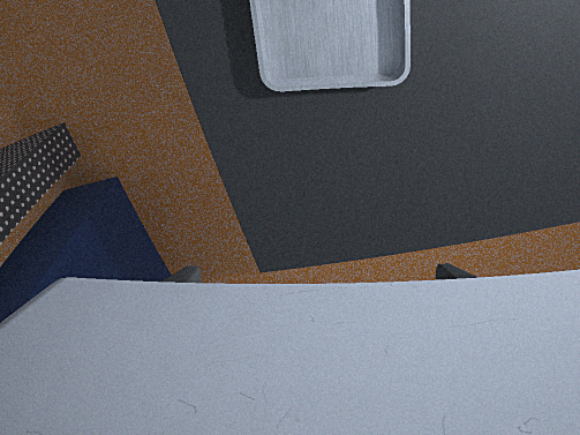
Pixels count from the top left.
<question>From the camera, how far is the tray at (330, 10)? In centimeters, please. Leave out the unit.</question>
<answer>35.2</answer>
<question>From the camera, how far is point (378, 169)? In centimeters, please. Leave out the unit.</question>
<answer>45.6</answer>
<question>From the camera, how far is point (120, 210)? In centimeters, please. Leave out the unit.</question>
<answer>154.1</answer>
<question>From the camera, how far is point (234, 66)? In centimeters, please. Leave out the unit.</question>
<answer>39.8</answer>
